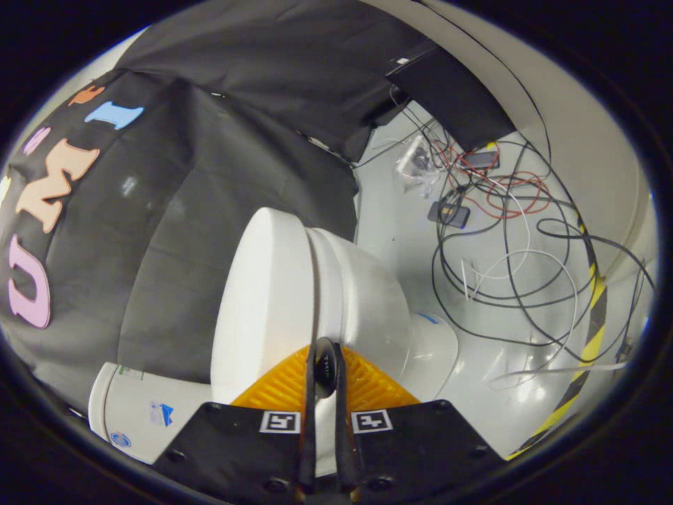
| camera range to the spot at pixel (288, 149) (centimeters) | 88 |
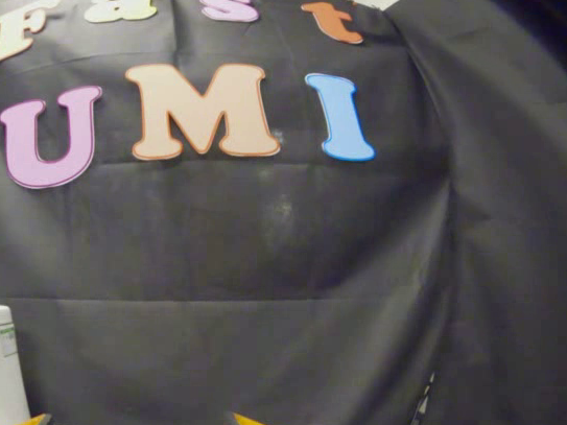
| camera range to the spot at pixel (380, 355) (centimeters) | 81 |
